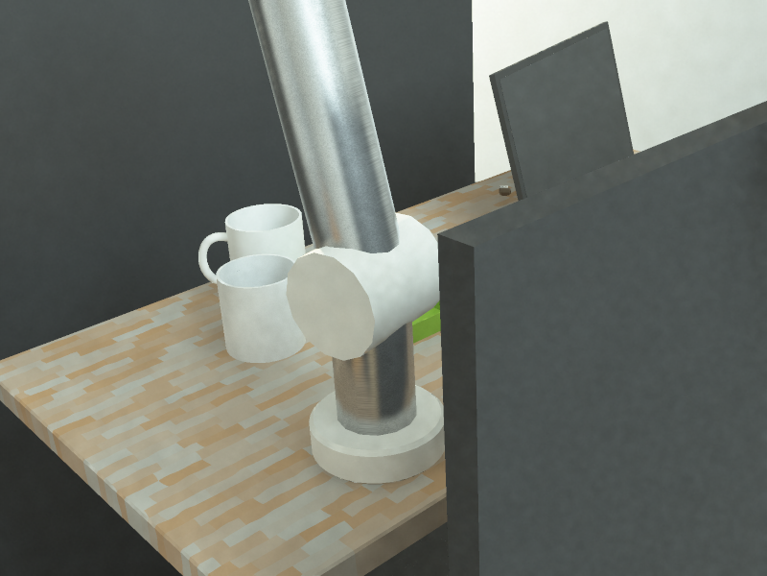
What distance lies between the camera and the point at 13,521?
146.0 centimetres

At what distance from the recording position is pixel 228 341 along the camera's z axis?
1.034m

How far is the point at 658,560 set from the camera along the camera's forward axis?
1.837 ft

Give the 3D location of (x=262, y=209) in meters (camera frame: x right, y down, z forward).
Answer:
(-0.147, -0.095, 1.179)

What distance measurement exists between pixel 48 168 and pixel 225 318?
47.4cm

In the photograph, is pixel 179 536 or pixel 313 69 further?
pixel 179 536

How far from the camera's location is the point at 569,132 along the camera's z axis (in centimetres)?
133.8

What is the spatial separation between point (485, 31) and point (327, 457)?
327.2cm

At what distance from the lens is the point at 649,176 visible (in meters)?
0.437

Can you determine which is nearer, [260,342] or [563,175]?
[260,342]

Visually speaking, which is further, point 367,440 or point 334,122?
point 367,440

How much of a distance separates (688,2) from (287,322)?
342.4cm

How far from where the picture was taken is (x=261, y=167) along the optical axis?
61.94 inches

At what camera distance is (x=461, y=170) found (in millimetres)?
1893

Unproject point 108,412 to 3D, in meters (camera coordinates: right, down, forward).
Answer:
(-0.270, 0.122, 0.953)

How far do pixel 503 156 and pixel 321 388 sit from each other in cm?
323.6

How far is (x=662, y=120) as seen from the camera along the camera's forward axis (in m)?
4.132

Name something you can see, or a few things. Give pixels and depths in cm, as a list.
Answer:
- mug (258,309): 99.7 cm
